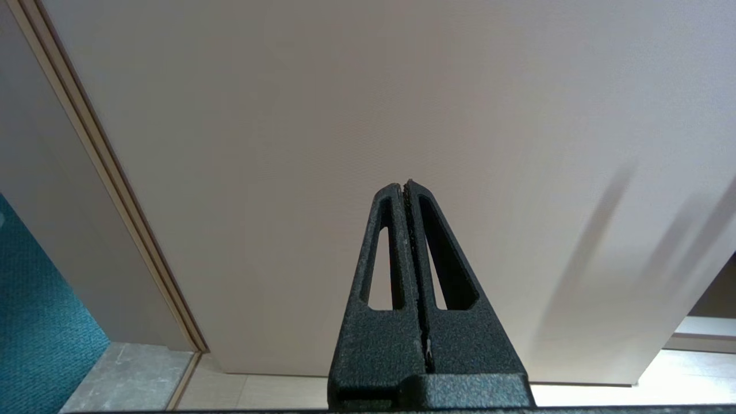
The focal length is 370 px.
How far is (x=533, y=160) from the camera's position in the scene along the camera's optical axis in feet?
1.72

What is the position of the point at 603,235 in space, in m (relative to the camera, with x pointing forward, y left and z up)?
(0.592, -0.369, -0.037)

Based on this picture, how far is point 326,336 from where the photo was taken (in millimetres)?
803

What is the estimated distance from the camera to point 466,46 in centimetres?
44.5

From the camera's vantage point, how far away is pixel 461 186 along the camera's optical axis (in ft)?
1.83

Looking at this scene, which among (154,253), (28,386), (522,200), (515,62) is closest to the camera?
(515,62)

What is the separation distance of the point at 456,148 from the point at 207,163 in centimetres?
37.4

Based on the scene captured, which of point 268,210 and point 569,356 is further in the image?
point 569,356

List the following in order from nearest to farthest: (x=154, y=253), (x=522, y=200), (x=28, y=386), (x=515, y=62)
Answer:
(x=515, y=62) → (x=522, y=200) → (x=154, y=253) → (x=28, y=386)

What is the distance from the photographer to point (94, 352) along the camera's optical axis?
1.13 metres

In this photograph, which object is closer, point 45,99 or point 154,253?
point 45,99

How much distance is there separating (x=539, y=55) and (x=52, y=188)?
34.17 inches

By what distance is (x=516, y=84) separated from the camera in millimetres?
465

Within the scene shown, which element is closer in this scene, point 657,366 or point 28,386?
point 657,366

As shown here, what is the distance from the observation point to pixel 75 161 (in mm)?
656

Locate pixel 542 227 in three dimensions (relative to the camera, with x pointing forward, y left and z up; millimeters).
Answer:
(591, -272, -24)

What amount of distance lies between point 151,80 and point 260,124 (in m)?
0.15

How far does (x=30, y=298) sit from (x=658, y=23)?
1.74 metres

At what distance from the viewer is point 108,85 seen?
20.71 inches

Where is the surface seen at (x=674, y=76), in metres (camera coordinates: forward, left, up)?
(0.444, -0.362, 0.160)

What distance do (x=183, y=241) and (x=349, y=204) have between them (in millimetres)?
328

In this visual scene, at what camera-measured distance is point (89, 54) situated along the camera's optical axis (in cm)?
50.3

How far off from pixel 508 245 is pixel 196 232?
0.54 m
